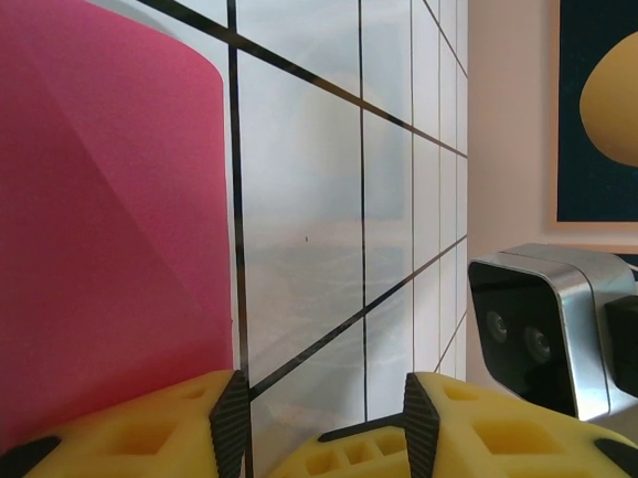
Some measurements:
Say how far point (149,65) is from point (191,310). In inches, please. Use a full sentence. The actual distance between point (149,65) and point (191,310) is close to 2.2 inches.
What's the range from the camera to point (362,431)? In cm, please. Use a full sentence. Relative to the camera, point (362,431) sits at a depth of 15.0 centimeters.
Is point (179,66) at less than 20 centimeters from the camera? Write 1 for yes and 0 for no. 1
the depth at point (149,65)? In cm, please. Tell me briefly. Point (149,65) has a depth from the camera of 9.0 centimeters.
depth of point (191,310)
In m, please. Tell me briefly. Point (191,310) appears at a camera distance of 0.104 meters.
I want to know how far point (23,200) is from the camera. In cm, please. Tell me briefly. The z-distance from the camera to point (23,200) is 6.9 centimeters.
